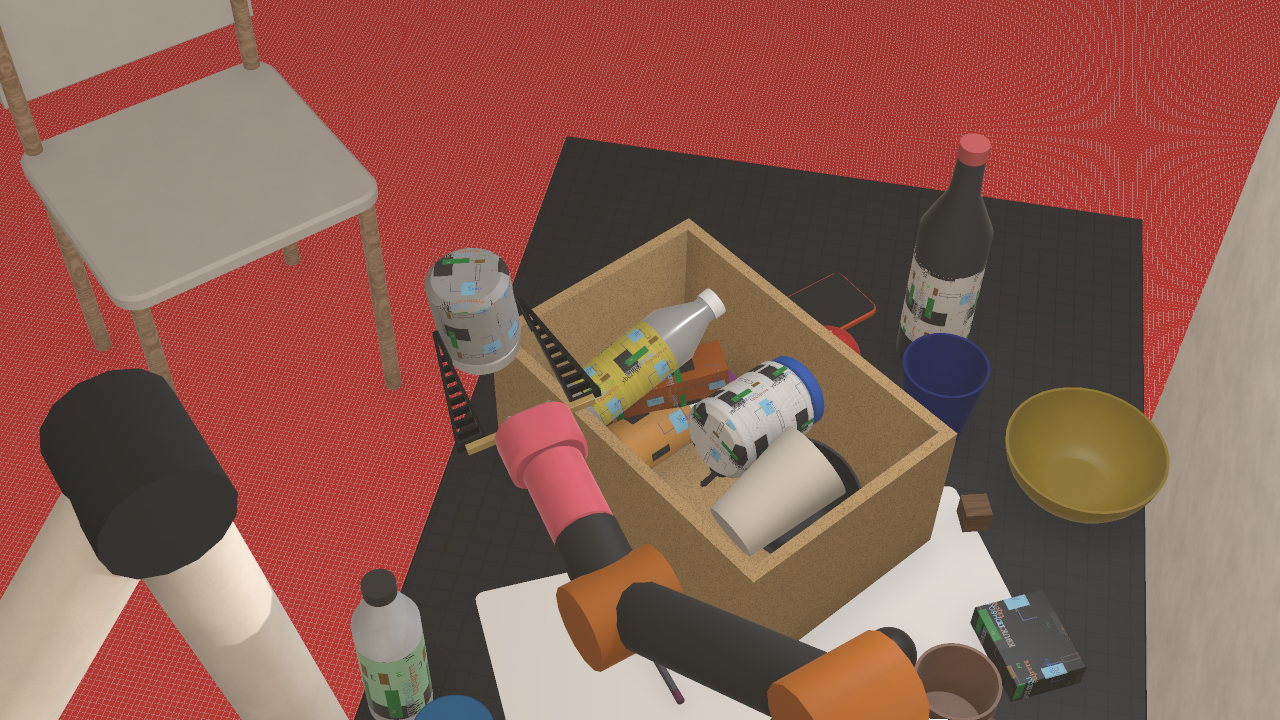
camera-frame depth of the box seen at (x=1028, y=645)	149 cm
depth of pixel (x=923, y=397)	162 cm
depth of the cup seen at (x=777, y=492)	144 cm
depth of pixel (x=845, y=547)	146 cm
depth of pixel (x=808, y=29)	351 cm
